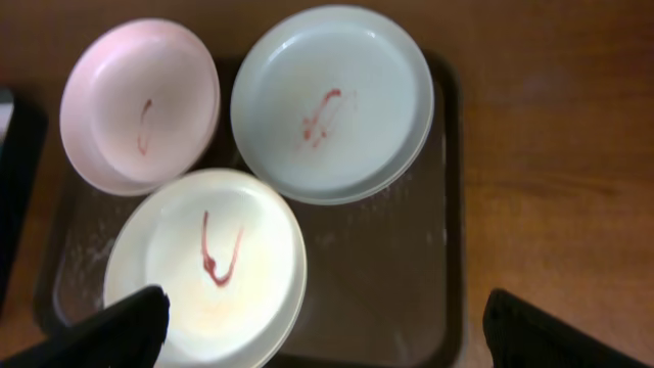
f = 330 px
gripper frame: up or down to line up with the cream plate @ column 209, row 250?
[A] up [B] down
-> B
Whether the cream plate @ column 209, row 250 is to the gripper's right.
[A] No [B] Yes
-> A
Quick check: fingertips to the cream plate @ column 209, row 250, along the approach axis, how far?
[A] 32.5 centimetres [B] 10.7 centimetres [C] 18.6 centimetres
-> C
